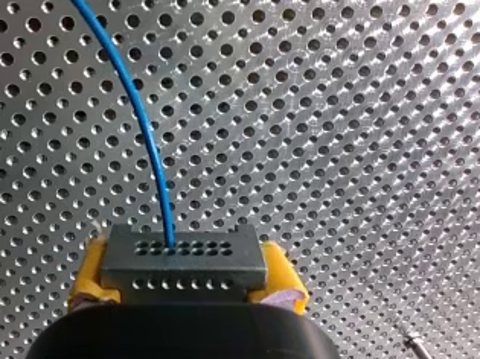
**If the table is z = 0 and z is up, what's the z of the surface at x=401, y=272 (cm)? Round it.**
0 cm

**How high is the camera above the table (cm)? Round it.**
30 cm

